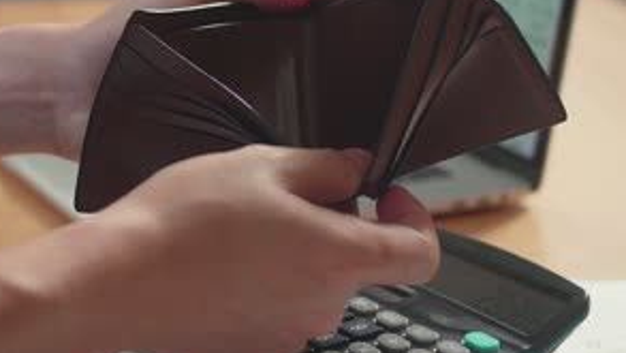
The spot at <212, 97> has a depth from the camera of one hundred centimetres.
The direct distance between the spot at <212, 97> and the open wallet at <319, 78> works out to seven centimetres.
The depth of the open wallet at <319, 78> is one hundred five centimetres.
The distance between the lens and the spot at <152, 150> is one hundred three centimetres.
